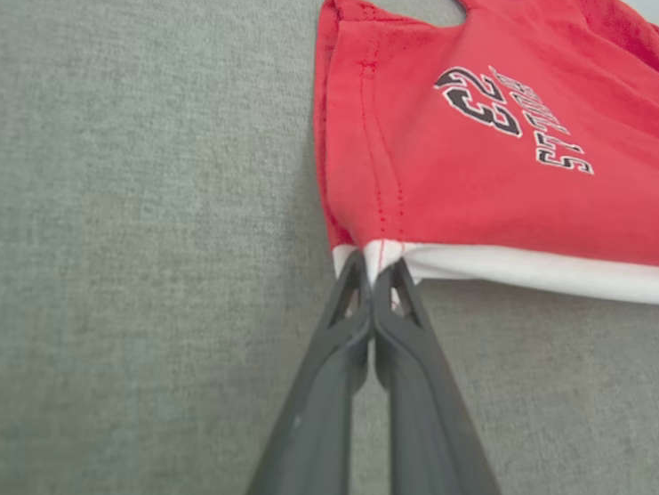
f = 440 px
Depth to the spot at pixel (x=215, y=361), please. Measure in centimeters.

10.6 cm or so.

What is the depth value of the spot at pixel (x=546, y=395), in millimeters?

I'd say 136 mm.

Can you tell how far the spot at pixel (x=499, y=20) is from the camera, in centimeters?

Estimated at 21.7 cm.

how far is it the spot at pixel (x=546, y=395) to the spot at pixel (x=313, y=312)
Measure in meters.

Just about 0.081 m.

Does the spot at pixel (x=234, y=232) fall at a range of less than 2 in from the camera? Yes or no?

No

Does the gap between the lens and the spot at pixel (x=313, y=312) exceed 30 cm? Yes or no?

No

